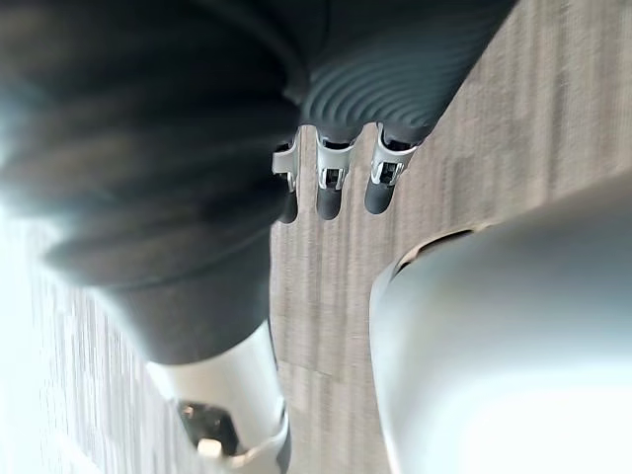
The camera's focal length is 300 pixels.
**How far is the spot at 478,257 from where the picture was taken? Answer in a sentence.**
The z-distance from the camera to the spot at 478,257 is 108 millimetres.

**What depth would a depth sensor at the camera report for the spot at 500,357? Answer in a sentence.**
From where the picture was taken, the spot at 500,357 is about 83 millimetres away.

**Would you say the spot at 77,334 lies more than 3000 millimetres from where the camera is?**
No

**in the picture how much farther away the spot at 264,303 is than the spot at 60,23
Answer in a sentence.**
Taking the spot at 60,23 as the reference, the spot at 264,303 is farther away by 35 millimetres.

**Tell me the distance between the camera and the spot at 330,298. Answer in a sentence.**
The range from the camera to the spot at 330,298 is 682 millimetres.

**I'm checking: the spot at 123,323 further than 30 millimetres from the camera?**
Yes

